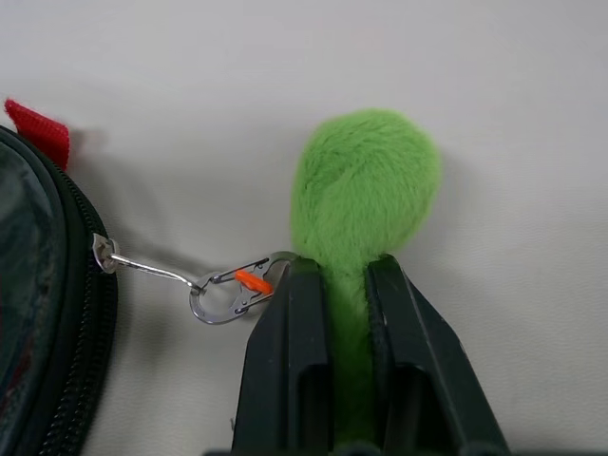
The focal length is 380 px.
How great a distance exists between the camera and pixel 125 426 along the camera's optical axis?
0.294ft

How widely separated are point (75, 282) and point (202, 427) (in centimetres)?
4.7

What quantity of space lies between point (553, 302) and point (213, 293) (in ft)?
0.29

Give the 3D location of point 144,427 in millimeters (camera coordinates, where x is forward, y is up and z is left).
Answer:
(90, -48, 37)

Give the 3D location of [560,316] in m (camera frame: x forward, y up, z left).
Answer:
(0.094, -0.023, -0.067)

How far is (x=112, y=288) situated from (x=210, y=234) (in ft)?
0.10

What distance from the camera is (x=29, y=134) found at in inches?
5.12

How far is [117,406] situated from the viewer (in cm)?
9.2

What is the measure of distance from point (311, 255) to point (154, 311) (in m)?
0.05

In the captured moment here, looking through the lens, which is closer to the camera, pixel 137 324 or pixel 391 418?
pixel 391 418

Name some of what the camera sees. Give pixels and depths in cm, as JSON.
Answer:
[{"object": "green zipper tag", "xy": [366, 185], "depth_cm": 8.8}]

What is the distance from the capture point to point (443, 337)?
0.07 m

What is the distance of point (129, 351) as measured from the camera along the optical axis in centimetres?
9.8

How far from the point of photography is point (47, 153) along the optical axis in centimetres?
12.9

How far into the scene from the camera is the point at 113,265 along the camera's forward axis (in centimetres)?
10.1

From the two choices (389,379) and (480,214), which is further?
(480,214)

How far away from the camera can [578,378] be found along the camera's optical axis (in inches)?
3.47

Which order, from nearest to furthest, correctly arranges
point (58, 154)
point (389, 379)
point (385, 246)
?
1. point (389, 379)
2. point (385, 246)
3. point (58, 154)
